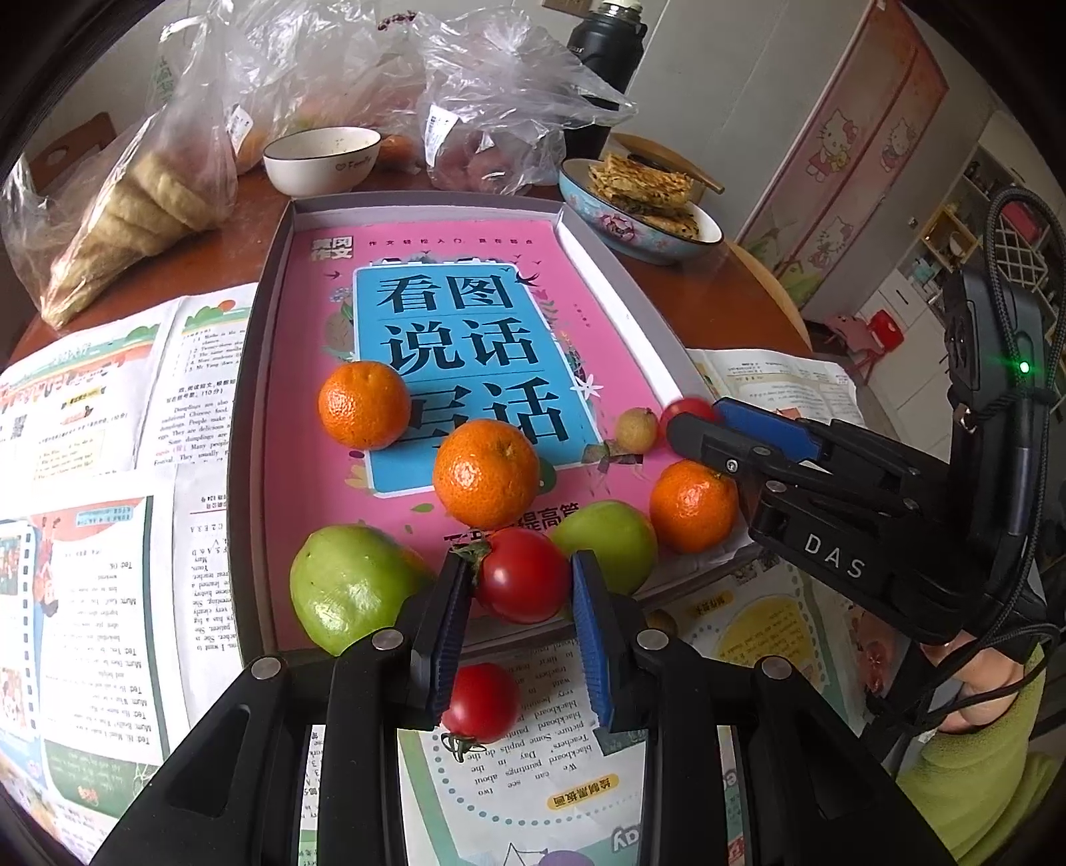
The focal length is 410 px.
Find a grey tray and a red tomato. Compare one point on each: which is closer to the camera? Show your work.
Grey tray: at (261, 374), depth ≈ 16.8 cm
Red tomato: at (525, 590), depth ≈ 10.6 cm
Compare the depths: 10.6 < 16.8
Closer to the camera: red tomato
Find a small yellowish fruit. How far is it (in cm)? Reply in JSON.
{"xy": [637, 428], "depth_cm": 19.5}
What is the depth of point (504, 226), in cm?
29.7
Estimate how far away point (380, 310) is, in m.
0.219
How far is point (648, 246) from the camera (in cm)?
32.5
